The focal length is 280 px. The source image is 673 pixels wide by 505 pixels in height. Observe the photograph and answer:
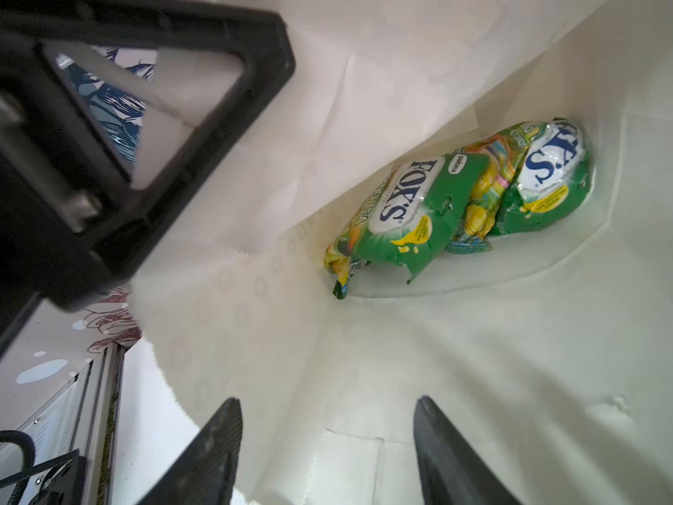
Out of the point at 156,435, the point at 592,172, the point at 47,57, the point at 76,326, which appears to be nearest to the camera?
the point at 47,57

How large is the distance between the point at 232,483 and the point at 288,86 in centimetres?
11.6

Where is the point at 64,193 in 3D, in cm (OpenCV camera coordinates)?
(-6.1, -1.2, 6.1)

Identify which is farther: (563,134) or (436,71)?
(563,134)

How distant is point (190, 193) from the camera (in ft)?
0.257

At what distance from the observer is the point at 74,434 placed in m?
0.372

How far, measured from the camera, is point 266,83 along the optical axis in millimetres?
82

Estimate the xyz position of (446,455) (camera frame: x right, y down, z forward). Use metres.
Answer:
(0.027, 0.047, 0.072)

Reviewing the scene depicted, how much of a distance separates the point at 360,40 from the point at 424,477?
0.130 m

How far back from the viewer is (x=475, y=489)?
0.203 feet

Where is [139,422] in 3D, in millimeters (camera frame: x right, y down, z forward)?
(-232, 186, 327)

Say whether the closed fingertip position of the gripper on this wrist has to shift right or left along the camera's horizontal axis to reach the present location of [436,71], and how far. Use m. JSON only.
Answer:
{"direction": "right", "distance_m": 0.039}

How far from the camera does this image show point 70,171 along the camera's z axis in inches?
2.56

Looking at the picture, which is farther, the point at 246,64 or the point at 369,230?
the point at 369,230

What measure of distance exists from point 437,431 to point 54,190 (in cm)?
10.8

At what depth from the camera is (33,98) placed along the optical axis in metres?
0.057

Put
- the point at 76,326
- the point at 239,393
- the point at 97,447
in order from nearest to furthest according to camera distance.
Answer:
the point at 239,393
the point at 97,447
the point at 76,326

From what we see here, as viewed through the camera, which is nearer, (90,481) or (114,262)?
(114,262)

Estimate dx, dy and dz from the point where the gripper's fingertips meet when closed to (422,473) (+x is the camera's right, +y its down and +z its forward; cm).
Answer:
(2.9, 1.4, -0.7)

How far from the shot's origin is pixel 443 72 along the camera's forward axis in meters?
0.106

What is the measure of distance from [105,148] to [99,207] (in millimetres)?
14

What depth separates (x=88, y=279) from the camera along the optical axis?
0.067m

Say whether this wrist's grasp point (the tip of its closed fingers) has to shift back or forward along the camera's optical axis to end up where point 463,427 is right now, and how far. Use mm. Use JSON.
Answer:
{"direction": "forward", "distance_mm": 75}

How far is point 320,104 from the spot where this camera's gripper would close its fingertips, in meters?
0.098

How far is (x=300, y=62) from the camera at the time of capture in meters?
0.088

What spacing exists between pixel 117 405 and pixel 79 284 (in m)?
0.436

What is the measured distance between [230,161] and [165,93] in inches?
0.92
